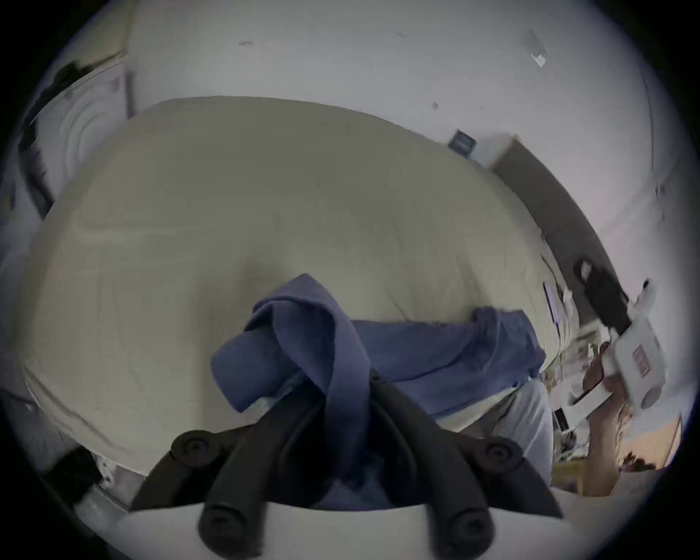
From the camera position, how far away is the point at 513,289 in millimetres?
448

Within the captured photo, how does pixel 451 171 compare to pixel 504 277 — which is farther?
pixel 451 171

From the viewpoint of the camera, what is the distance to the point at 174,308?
19.3cm

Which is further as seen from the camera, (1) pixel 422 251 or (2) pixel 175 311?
(1) pixel 422 251

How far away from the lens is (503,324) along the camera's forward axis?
30.7 cm

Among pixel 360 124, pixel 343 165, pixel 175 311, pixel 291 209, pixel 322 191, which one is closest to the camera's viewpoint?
pixel 175 311

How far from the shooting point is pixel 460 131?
903mm

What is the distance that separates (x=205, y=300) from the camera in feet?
0.70

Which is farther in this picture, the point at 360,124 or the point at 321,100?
the point at 321,100

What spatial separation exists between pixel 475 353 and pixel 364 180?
16.02 inches

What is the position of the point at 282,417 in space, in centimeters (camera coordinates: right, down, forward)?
(-2.6, 5.1, 6.4)

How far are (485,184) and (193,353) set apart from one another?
1.15m

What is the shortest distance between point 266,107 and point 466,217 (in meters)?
0.78

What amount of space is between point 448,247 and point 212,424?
503 millimetres

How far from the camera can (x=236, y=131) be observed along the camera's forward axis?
1.304 ft

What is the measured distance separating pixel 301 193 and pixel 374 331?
0.27 metres

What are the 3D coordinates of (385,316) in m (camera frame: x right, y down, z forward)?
(0.050, 0.050, 0.285)

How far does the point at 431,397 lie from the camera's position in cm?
22.7

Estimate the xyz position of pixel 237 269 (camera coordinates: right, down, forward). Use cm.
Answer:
(-14.8, -1.5, 24.5)

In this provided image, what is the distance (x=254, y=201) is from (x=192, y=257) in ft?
0.45

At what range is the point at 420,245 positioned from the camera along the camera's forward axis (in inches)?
15.00

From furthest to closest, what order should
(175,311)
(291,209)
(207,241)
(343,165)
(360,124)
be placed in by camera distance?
(360,124)
(343,165)
(291,209)
(207,241)
(175,311)

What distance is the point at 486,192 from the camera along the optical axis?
2.350 ft
